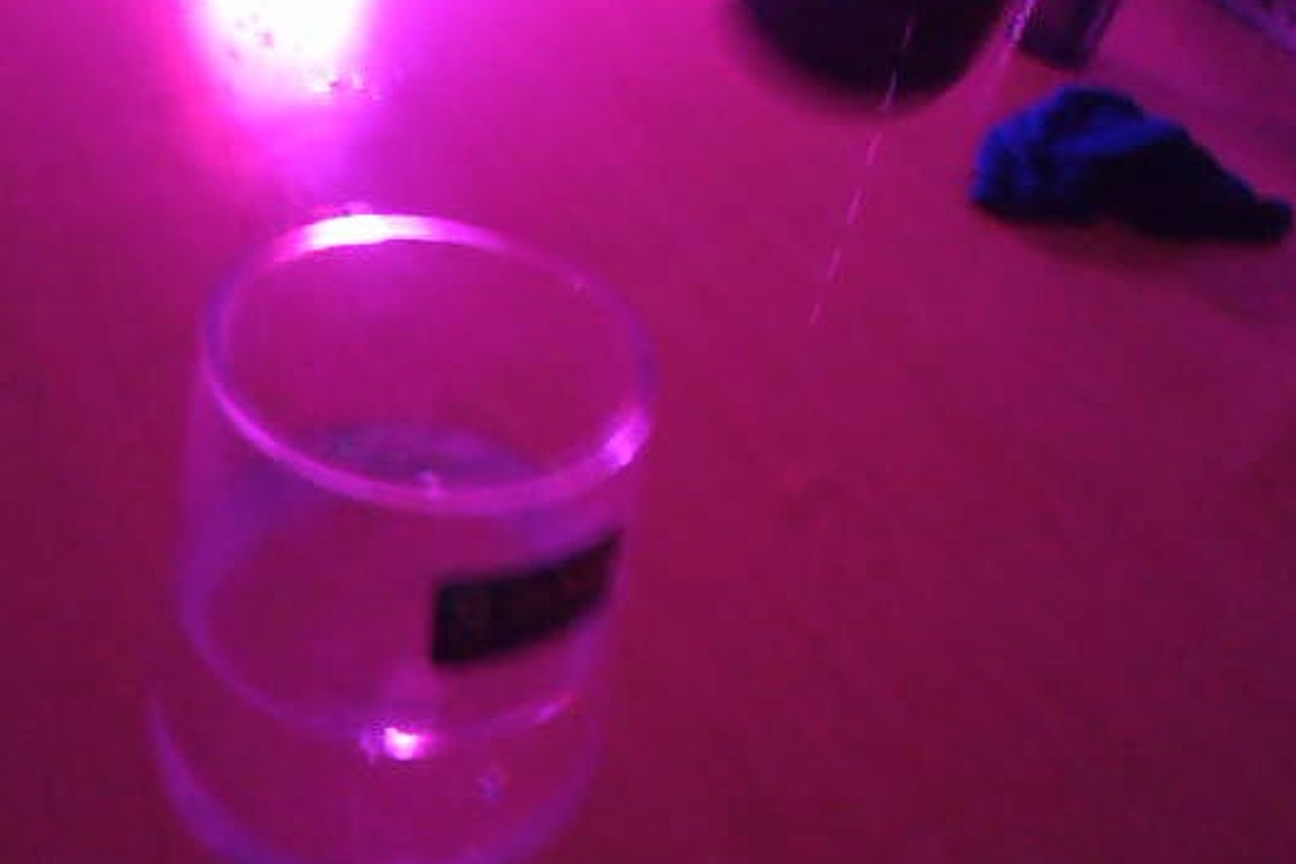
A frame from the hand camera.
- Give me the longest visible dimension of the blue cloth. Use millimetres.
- 162 millimetres
